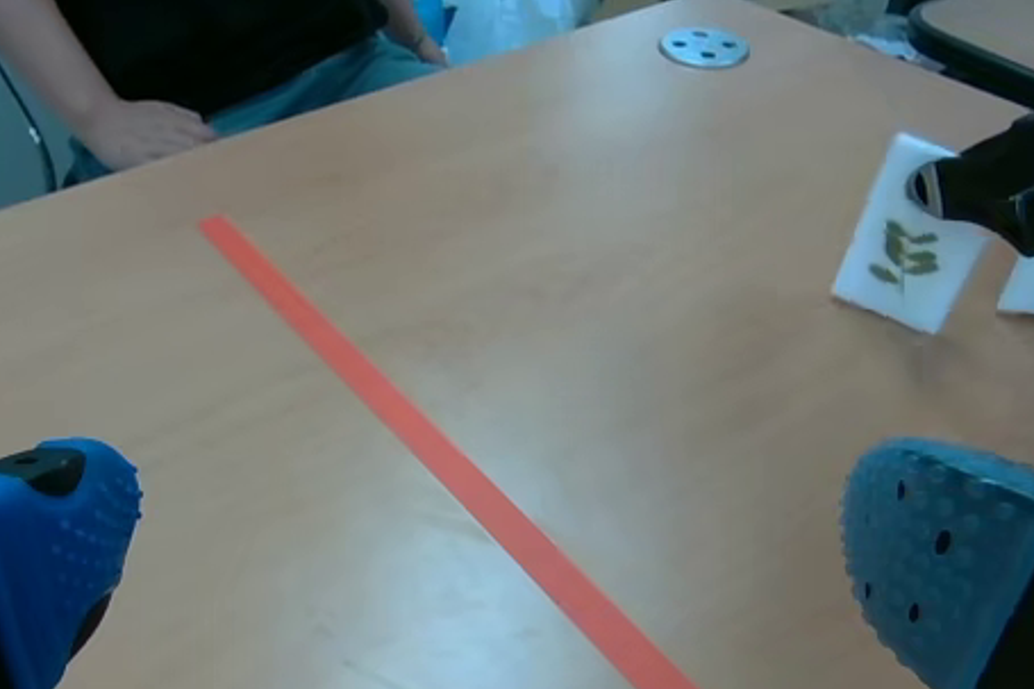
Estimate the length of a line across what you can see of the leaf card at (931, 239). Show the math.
Real span ≈ 6.4 cm
Edge pixels: (863, 212), (979, 258)
Span in the image = √((979 − 863)² + (258 − 212)²) = 125 px
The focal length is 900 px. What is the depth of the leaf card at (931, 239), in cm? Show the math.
Depth = focal length × real span ÷ span in the image = 900 × 6.4 ÷ 125 = 46.1 cm
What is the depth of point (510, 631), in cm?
37.4
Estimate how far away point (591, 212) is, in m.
0.601
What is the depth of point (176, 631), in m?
0.377
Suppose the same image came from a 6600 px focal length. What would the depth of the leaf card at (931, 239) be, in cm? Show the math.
Depth = focal length × real span ÷ span in the image = 6600 × 6.4 ÷ 125 = 337.9 cm
